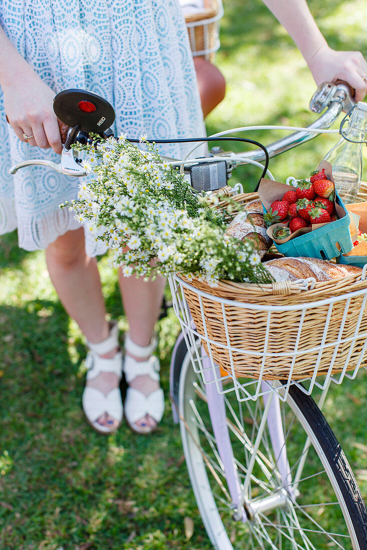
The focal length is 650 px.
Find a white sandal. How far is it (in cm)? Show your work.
Position in the image: (96, 395)
Opposite edges: (100, 433), (111, 323)
Apparent span = sqrt((111 - 100)^2 + (433 - 323)^2) = 111 px
Real span ≈ 26.9 cm
Distance from the camera = focal length * real span / apparent span = 650 * 26.9 / 111 = 157.5 cm
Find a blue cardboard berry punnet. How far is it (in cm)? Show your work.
Position in the image: (314, 238)
Opposite edges: (258, 192), (348, 251)
Apparent span = sqrt((348 - 258)^2 + (251 - 192)^2) = 108 px
Real span ≈ 14.6 cm
Distance from the camera = focal length * real span / apparent span = 650 * 14.6 / 108 = 87.9 cm
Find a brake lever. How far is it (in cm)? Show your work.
Position in the image: (59, 167)
Opposite edges: (11, 166), (85, 169)
Apparent span = sqrt((85 - 11)^2 + (169 - 166)^2) = 74 px
Real span ≈ 10.5 cm
Distance from the camera = focal length * real span / apparent span = 650 * 10.5 / 74 = 92.2 cm
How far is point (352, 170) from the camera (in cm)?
100.8
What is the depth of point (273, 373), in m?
0.87
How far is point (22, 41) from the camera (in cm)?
105.0
